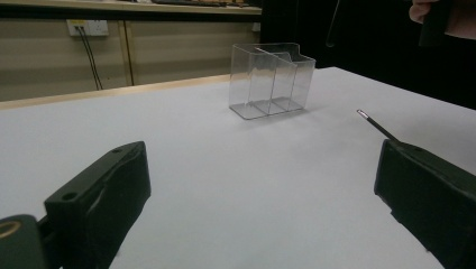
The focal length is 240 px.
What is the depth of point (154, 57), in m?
1.502
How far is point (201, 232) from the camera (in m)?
0.196
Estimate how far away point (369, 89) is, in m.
0.556
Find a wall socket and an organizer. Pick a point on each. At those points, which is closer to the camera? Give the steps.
Wall socket: pixel (94, 27), depth ~ 122.8 cm
Organizer: pixel (272, 70), depth ~ 34.8 cm
Comparison: 34.8 < 122.8
Closer: organizer
